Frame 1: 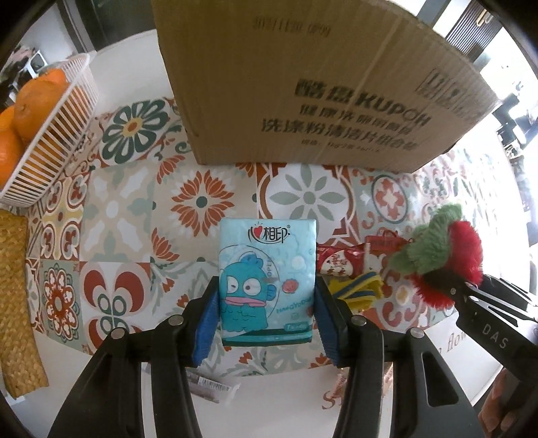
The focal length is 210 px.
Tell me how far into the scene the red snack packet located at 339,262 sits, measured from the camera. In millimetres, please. about 150 mm
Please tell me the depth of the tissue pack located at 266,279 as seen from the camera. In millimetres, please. about 102 mm
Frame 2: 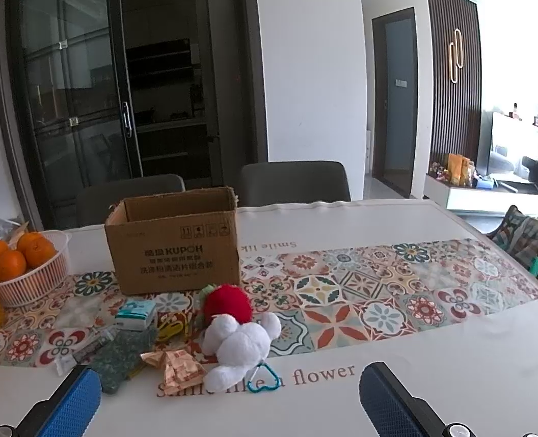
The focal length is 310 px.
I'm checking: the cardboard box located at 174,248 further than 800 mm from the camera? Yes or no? no
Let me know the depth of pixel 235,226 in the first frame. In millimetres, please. about 104 mm
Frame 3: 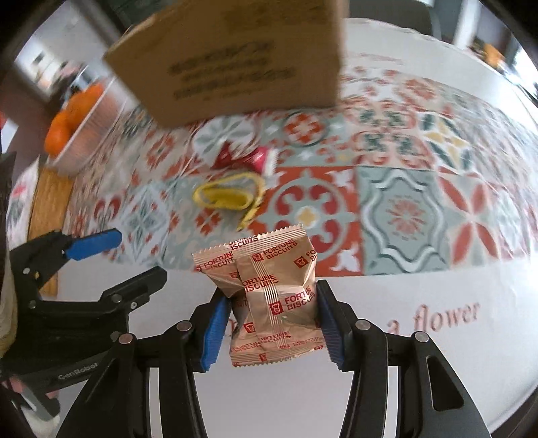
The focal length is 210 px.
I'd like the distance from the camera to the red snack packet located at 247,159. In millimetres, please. about 179 mm
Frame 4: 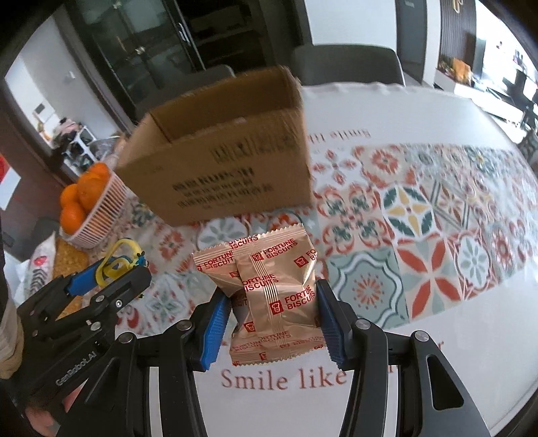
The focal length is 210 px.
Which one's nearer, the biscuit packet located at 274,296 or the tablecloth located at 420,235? the biscuit packet
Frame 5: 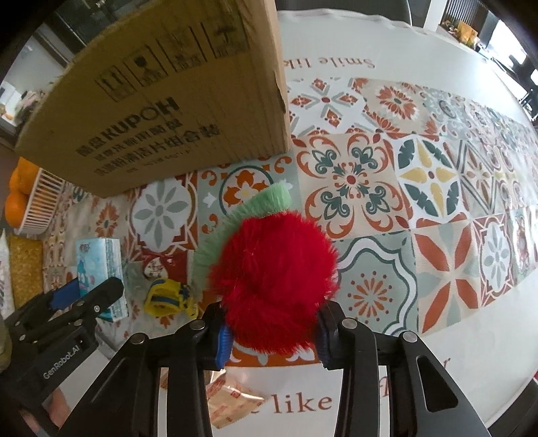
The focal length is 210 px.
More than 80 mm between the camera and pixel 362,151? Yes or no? yes
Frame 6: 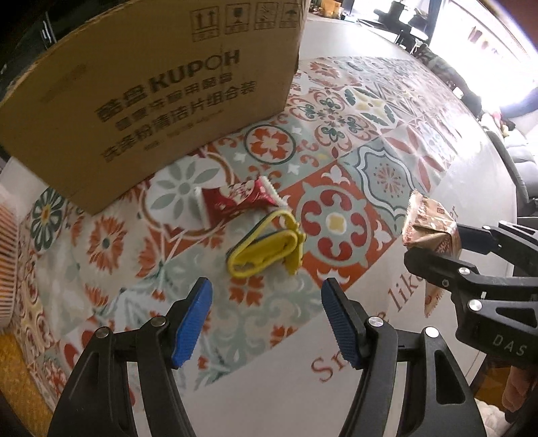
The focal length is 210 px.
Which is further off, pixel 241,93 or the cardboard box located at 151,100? pixel 241,93
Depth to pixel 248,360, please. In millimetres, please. about 135 mm
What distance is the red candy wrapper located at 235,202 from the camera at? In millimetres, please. about 152 mm
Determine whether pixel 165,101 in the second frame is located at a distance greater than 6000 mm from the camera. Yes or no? no
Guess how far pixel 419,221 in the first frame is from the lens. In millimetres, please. about 188 mm
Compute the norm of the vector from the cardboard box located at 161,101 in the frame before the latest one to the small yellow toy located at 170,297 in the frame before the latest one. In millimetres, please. about 136 mm
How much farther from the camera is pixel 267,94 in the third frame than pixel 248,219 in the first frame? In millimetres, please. 82 mm
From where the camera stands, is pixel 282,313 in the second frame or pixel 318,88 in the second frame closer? pixel 282,313 in the second frame
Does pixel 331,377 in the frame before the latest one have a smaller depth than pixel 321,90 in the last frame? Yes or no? yes
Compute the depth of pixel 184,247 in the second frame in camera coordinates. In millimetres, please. about 528 mm
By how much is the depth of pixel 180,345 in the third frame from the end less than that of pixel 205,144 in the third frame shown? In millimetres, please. 155 mm
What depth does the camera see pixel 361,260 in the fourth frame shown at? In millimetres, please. about 238 mm
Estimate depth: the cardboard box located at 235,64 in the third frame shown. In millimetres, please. about 144 mm
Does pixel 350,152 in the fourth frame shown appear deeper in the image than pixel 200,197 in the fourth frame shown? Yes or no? yes
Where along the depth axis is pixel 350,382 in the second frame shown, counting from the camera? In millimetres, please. about 375 mm
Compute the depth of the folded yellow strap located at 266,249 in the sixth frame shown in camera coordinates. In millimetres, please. about 142 mm
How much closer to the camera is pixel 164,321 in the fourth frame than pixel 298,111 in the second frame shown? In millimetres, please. 1436 mm
